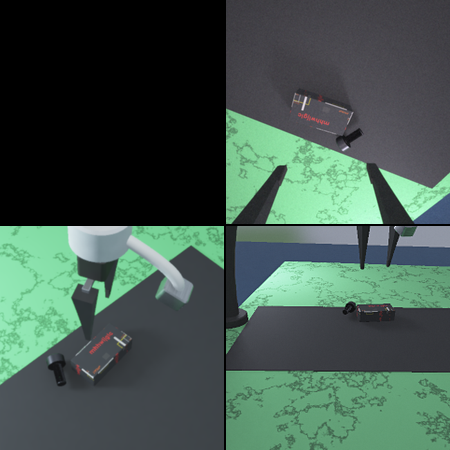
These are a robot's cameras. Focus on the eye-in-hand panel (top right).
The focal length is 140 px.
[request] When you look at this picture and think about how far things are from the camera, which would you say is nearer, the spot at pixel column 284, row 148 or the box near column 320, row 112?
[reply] The box near column 320, row 112
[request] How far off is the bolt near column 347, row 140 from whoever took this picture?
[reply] 26.0cm
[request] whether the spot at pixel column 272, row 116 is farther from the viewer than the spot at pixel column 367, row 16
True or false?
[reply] True
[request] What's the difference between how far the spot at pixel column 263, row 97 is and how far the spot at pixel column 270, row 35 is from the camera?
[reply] 3.7cm
